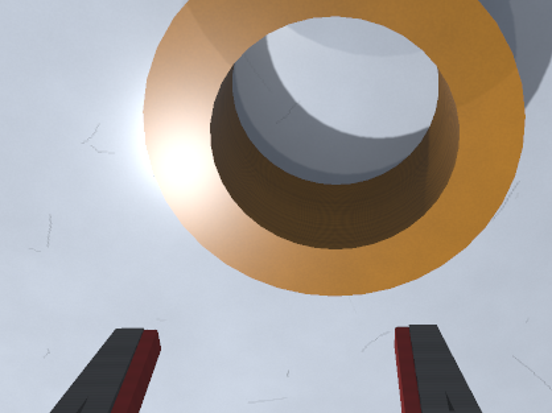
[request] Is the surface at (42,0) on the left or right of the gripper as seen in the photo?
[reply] Left
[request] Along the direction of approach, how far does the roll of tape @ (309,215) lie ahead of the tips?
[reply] Approximately 12.7 centimetres
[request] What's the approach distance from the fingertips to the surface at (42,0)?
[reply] Approximately 15.4 centimetres
